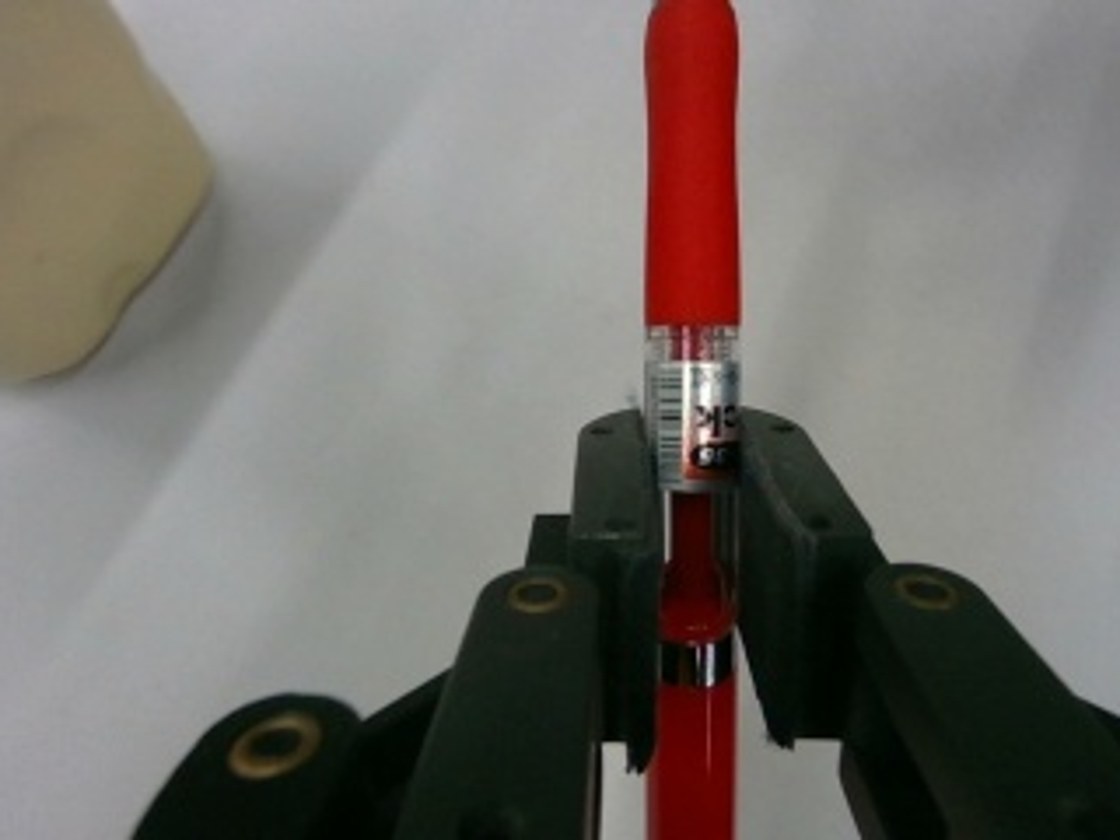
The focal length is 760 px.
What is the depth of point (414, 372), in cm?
20.0
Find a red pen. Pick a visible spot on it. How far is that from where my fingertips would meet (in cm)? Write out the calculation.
Where the fingertips would meet: pixel (687, 471), depth ≈ 11.4 cm
Red pen: pixel (691, 253), depth ≈ 10.2 cm
Ahead = object depth − fingertip depth = 10.2 − 11.4 = -1.2 cm
Right of the fingertips ≈ 0.0 cm
Down from the fingertips ≈ -3.0 cm
Straight-line distance = √(ahead² + right² + down²) = √((-1.2)² + 0.0² + (-3.0)²) = 3.2 cm
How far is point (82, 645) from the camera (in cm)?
17.4
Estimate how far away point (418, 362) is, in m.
0.201
